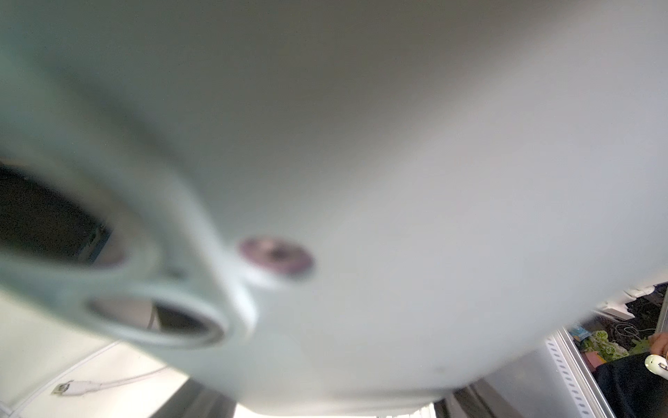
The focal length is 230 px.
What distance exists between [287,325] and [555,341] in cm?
81.4

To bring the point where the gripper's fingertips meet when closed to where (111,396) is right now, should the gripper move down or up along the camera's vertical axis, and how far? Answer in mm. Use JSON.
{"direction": "down", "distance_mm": 129}

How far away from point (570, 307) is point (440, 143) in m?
0.059

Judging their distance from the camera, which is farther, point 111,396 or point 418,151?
point 111,396

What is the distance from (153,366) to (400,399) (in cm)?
32.1

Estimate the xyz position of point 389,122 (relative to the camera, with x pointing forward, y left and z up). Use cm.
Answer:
(4.5, -1.1, 1.5)

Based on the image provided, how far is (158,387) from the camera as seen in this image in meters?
0.256

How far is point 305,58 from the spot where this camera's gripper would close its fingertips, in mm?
93

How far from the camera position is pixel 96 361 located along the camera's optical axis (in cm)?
24.8

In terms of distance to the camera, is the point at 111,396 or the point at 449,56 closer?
the point at 449,56

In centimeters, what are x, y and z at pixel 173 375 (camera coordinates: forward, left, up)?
(26.7, 18.3, -17.9)

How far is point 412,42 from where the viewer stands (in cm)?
4.2

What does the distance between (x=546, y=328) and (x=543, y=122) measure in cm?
5.4

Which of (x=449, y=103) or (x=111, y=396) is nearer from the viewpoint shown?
(x=449, y=103)

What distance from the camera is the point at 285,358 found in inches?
2.94

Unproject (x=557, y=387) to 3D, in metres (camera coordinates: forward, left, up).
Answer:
(0.497, -0.476, -0.358)

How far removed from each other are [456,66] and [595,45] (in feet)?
0.079

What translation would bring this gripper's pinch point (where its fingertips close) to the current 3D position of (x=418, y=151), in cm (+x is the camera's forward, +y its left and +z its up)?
(-4.9, -1.7, 6.1)

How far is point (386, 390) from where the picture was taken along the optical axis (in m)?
0.066

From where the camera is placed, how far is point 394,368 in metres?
0.063

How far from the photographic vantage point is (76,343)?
250 millimetres

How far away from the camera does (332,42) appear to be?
4.0cm

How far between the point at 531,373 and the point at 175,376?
652 millimetres

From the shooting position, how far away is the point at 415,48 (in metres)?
0.042
